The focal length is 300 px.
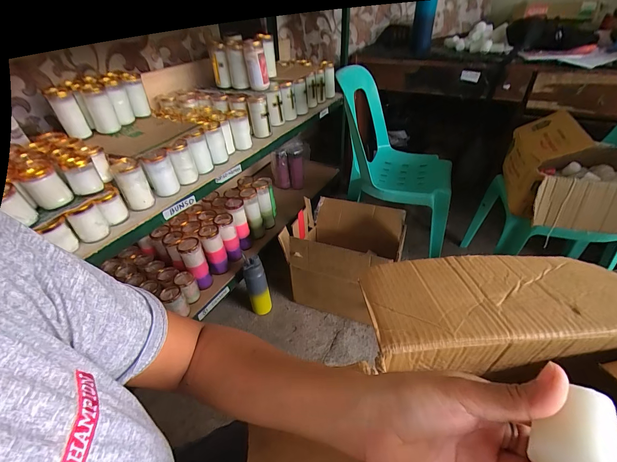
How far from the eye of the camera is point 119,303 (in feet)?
0.782

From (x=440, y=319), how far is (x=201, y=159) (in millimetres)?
786

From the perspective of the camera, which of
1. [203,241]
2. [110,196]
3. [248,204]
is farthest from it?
[248,204]

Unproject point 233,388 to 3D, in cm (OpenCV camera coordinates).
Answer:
(-6.9, 14.4, 27.7)

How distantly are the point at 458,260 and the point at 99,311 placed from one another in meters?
0.444

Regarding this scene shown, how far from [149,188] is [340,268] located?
24.94 inches

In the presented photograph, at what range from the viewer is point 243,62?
1.151 meters

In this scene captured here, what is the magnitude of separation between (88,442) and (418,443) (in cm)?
19.8

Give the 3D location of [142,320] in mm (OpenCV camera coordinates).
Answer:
(-141, 76, 258)

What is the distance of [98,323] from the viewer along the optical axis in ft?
0.725

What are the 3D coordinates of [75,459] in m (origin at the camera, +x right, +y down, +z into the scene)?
(-0.131, 0.129, 0.170)

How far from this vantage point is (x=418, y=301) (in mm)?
382

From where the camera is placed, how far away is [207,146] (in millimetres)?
921

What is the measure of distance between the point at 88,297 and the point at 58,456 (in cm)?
9.6

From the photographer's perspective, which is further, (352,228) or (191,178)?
(352,228)

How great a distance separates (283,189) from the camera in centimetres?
168.0

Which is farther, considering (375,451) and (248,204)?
(248,204)

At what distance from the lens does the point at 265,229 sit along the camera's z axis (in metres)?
1.390

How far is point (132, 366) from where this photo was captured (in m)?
0.248

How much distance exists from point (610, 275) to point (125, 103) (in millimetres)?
1211

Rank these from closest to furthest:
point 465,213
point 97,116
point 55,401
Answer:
1. point 55,401
2. point 97,116
3. point 465,213

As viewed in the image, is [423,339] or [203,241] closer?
[423,339]

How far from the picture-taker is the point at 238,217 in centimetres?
117.7
